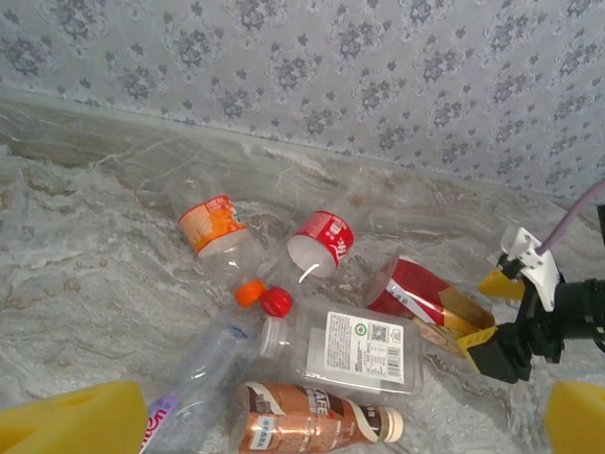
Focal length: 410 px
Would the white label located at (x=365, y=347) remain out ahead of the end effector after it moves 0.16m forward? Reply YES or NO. YES
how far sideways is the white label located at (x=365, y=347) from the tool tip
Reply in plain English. Best guess: 0.022m right.
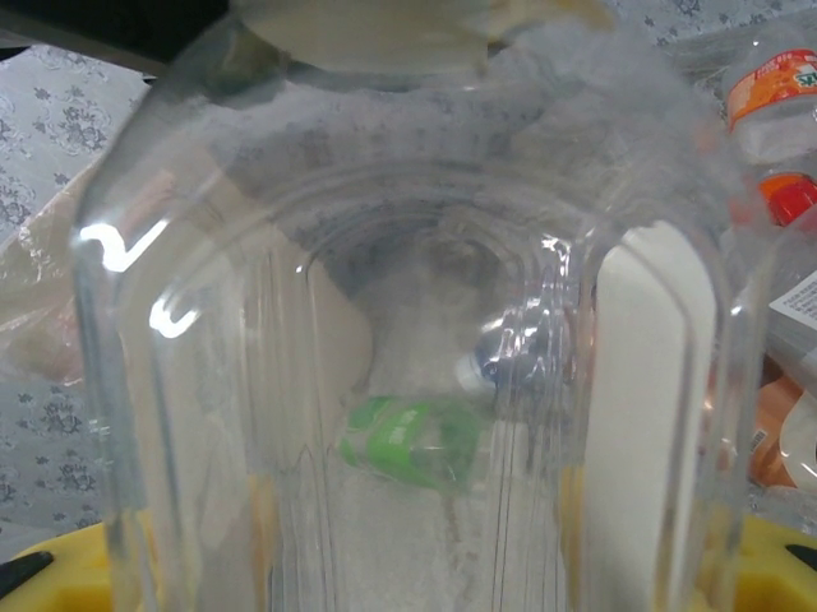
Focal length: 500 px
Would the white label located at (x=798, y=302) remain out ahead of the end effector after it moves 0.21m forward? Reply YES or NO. NO
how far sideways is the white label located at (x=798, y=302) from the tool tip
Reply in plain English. Best guess: 0.166m right.
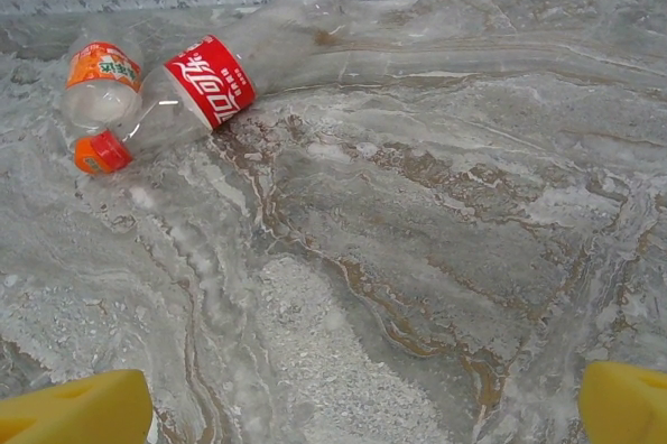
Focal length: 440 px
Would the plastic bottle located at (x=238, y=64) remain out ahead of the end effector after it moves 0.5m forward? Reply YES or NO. NO
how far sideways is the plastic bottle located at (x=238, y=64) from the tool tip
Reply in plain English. Best guess: 0.096m left.
